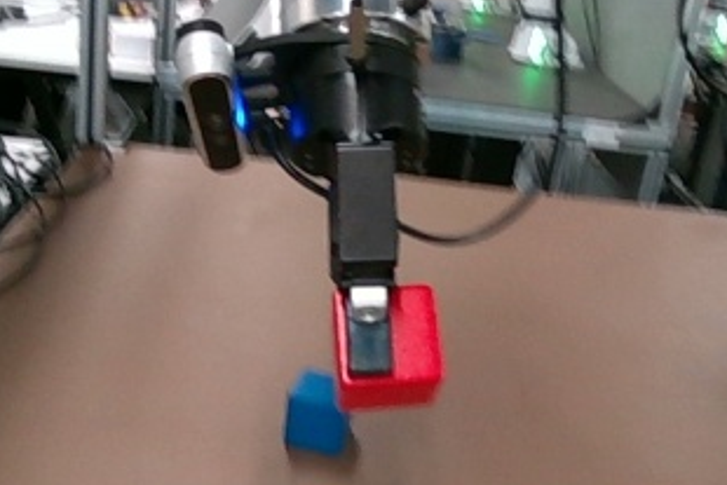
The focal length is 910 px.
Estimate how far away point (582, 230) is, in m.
1.41
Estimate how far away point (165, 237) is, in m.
1.18
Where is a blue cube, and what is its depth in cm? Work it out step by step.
Location: (317, 413)
Opposite edges: (317, 371), (317, 453)
Span in the image = 453 - 371 = 82 px
Actual span ≈ 6.9 cm
Depth = focal length · actual span / span in the image = 910 · 6.9 / 82 = 76.6 cm
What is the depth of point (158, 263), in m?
1.10
